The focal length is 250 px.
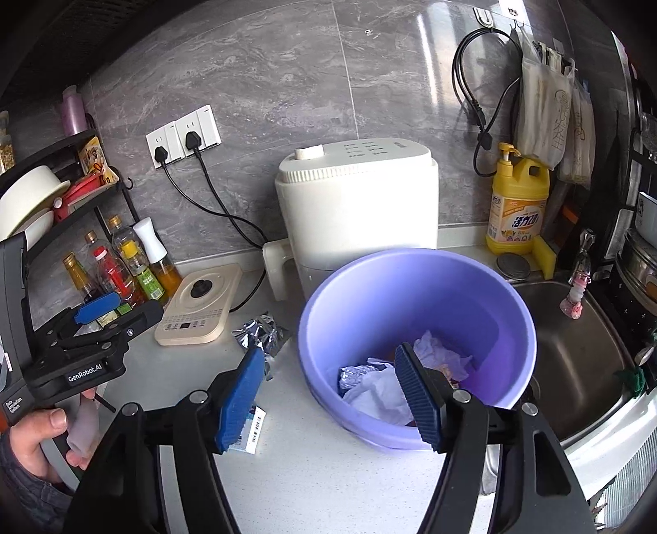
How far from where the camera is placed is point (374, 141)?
333 mm

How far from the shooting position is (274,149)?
41.6 cm

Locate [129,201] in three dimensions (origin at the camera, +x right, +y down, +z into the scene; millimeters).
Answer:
(-475, -193, 441)

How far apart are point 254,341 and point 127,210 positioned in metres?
0.489

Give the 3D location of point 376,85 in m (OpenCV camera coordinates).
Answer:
(0.084, -0.340, 0.334)

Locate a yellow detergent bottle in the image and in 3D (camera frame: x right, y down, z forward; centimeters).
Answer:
(518, 206), at (36.8, -14.7, 37.2)

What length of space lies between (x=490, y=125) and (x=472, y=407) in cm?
44.4

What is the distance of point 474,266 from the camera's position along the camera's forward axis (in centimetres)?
21.5

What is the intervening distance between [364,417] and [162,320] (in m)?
0.484

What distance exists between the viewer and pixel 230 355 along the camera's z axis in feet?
1.269

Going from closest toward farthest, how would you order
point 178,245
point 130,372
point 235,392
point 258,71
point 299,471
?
1. point 235,392
2. point 299,471
3. point 258,71
4. point 130,372
5. point 178,245

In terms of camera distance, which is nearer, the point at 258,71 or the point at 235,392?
the point at 235,392

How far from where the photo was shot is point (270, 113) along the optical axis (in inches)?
14.62

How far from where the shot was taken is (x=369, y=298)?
264 millimetres

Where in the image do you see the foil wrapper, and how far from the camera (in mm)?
(263,331), 369 mm

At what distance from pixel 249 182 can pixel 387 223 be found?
0.327 meters

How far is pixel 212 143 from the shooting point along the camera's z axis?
0.387 m

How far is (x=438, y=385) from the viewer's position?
0.079 m

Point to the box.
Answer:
[253,431]

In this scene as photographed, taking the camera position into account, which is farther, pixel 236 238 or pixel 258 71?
pixel 236 238

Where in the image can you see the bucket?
[412,432]

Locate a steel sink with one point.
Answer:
(575, 357)
